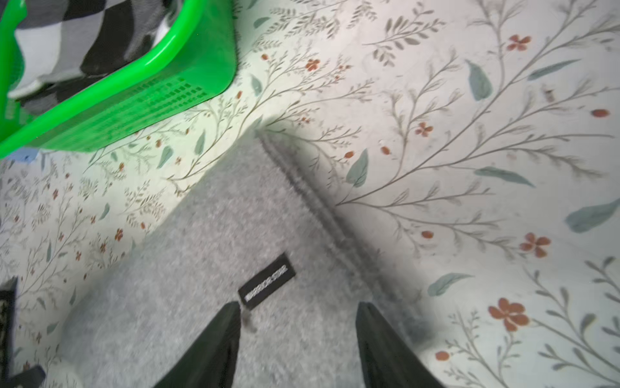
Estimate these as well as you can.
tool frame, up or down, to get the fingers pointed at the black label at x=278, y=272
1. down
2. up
1. down
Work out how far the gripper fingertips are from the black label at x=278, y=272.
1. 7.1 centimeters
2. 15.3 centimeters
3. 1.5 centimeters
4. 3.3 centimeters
1. 7.1 centimeters
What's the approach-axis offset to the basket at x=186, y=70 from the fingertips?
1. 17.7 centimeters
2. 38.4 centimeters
1. 17.7 centimeters
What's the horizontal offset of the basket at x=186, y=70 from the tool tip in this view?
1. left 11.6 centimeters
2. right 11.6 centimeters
1. left 11.6 centimeters
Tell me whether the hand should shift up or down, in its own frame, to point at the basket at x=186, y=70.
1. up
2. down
1. up
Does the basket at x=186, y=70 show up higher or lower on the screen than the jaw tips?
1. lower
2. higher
2. higher
